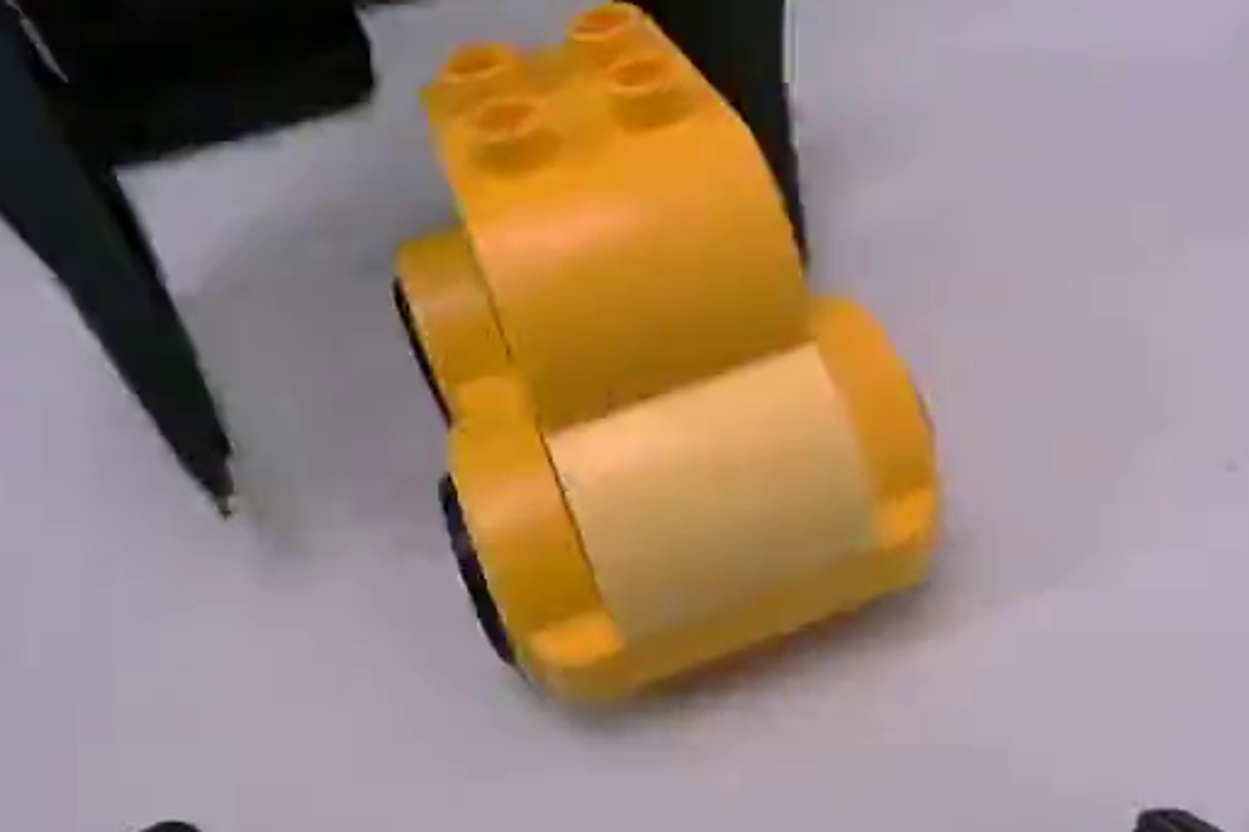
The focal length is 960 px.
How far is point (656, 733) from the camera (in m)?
0.125
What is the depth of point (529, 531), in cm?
10.5
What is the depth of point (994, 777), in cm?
11.3
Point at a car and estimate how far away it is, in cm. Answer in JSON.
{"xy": [641, 293], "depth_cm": 10.3}
